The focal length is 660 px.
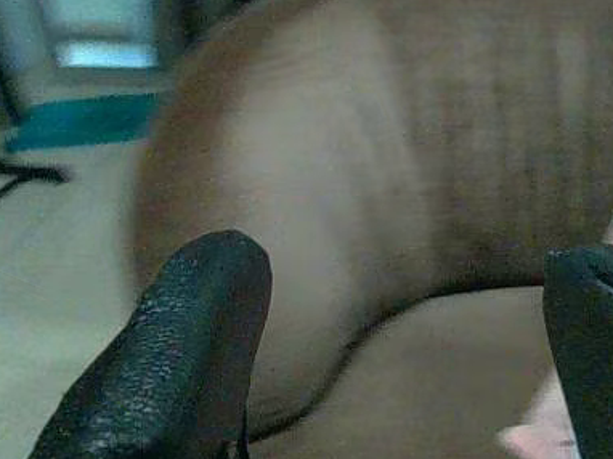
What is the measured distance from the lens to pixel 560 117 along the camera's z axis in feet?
2.18

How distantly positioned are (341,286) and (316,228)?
0.227ft

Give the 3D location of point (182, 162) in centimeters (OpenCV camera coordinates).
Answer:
(-9.9, -5.4, 54.2)

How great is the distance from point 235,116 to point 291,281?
14.8 centimetres

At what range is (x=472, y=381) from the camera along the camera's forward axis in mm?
622

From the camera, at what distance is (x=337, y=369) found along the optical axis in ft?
2.17

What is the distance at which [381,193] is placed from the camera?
65.4 cm

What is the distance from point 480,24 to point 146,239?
15.58 inches

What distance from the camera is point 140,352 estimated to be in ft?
0.22

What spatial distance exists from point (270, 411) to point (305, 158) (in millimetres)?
225

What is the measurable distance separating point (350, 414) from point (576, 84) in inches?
15.90

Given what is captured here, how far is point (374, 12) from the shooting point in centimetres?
65.3

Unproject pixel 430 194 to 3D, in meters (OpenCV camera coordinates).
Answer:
(0.131, -0.036, 0.681)

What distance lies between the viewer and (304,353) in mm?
592

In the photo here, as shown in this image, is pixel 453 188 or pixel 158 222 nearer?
pixel 158 222

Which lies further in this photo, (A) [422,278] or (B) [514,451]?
(A) [422,278]

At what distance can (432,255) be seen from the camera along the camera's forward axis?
2.335 feet

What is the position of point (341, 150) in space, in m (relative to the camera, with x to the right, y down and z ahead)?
(0.034, -0.075, 0.619)

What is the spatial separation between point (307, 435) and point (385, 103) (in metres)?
0.32

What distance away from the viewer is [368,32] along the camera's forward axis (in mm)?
645
